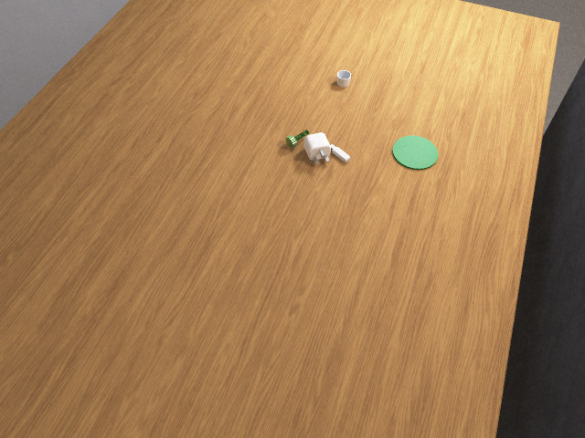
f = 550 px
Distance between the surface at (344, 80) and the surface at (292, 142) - 22 cm
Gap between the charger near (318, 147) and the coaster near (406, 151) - 13 cm
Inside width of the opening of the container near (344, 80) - 3 cm
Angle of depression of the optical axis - 54 degrees
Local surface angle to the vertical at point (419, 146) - 90 degrees
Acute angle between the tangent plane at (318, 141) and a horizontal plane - 2 degrees
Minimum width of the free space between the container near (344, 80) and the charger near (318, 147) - 18 cm
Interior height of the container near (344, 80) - 2 cm
